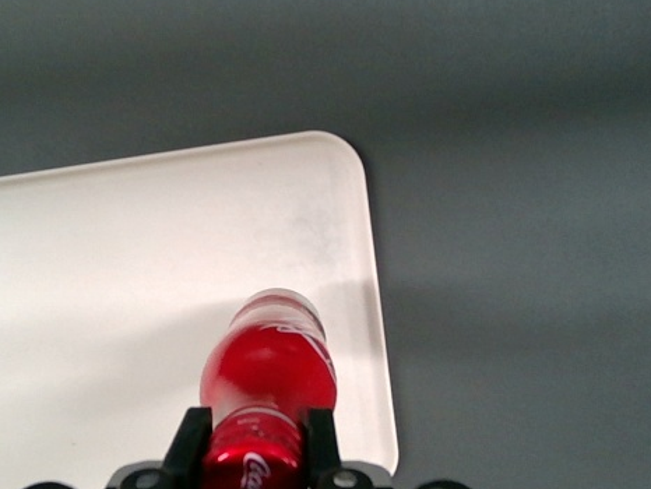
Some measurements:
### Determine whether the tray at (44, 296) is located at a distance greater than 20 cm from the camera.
yes

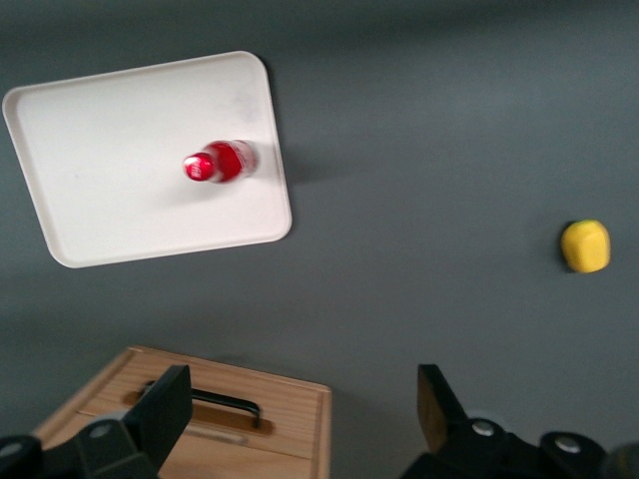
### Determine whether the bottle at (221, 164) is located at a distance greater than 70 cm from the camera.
no

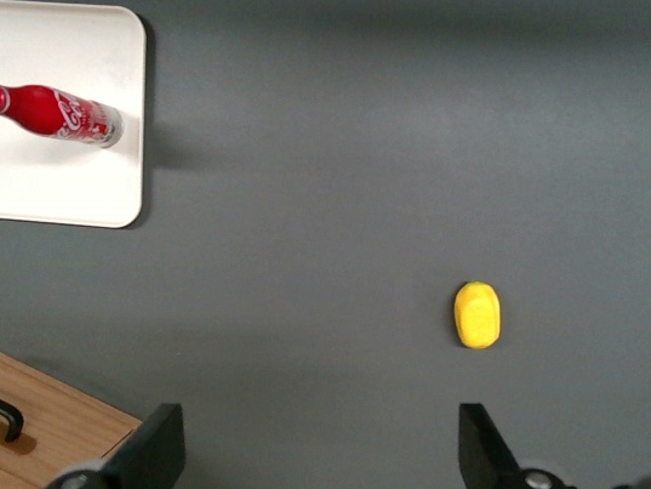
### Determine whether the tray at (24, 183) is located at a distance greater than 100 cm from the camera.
no

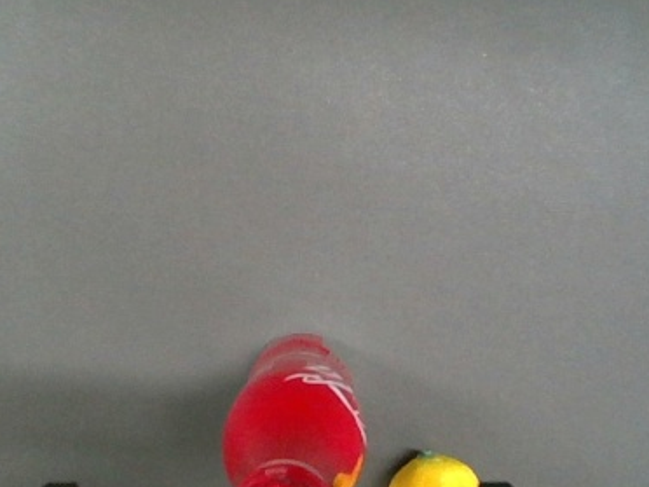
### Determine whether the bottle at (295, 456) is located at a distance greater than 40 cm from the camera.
no

